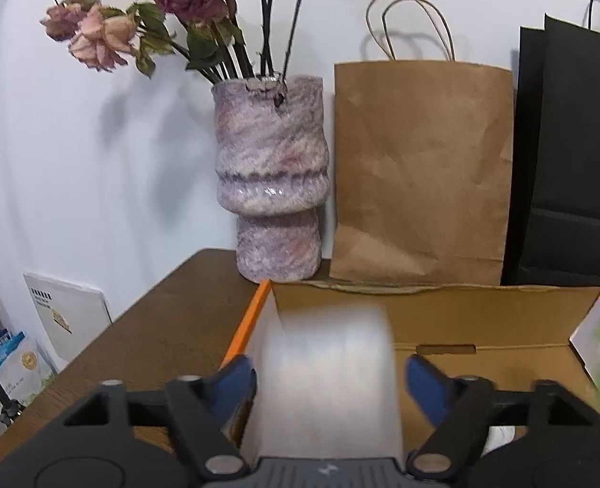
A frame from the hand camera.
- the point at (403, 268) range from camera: 39.8 cm
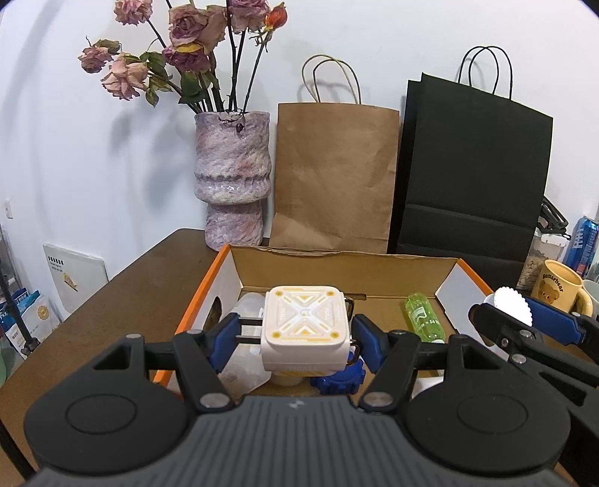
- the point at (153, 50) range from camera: 43.7 cm
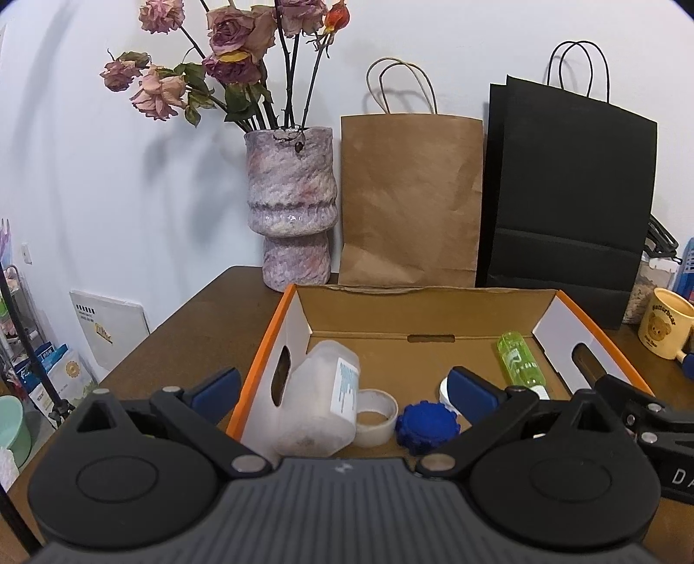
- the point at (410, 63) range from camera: 39.8 cm
